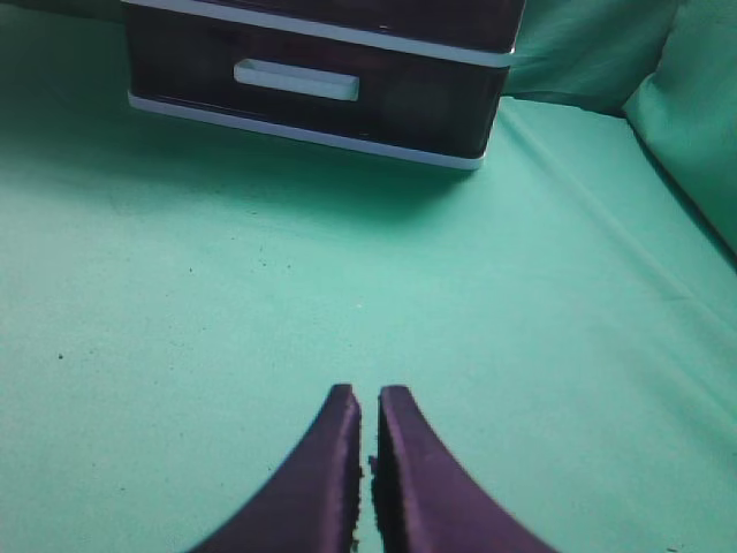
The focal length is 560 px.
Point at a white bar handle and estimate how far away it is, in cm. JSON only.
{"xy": [249, 72], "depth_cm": 44.8}
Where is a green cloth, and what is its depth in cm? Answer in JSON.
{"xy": [682, 110], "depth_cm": 54.3}
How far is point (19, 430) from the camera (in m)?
0.25
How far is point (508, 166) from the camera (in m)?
0.51
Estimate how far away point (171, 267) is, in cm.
34.5
